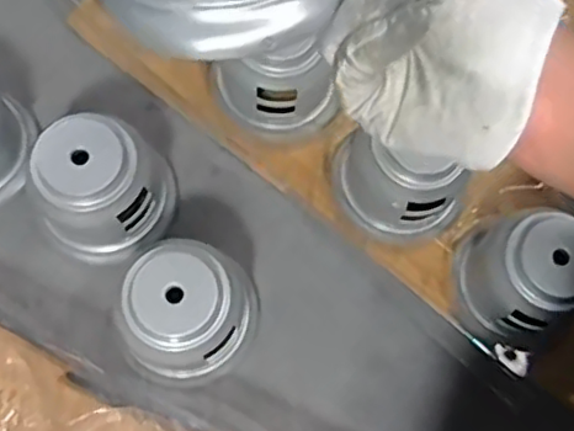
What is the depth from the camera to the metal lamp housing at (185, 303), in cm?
43.8
